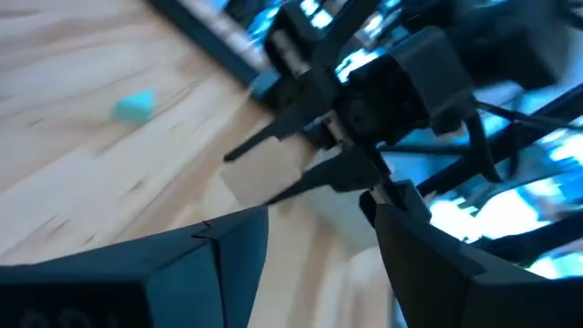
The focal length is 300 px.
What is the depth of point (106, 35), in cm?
44.4
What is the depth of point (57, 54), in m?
0.374
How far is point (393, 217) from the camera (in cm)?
9.1
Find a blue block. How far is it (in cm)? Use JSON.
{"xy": [134, 107], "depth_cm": 39.9}
